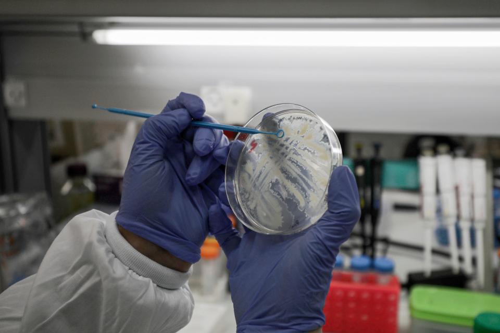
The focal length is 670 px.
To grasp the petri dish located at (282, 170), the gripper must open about 95 millimetres.
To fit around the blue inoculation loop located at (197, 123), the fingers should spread 4 millimetres.
